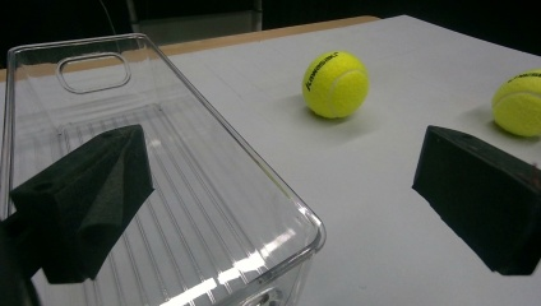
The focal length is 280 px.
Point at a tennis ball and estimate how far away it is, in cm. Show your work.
Pixel: (334, 80)
Edges: (335, 51), (335, 117)
Size in pixels = 117 - 51 = 66 px
Actual size ≈ 6.4 cm
Distance from the camera = focal length * actual size / size in pixels = 280 * 6.4 / 66 = 27.2 cm
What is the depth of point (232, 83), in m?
0.347
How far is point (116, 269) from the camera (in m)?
0.160
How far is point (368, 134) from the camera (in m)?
0.279
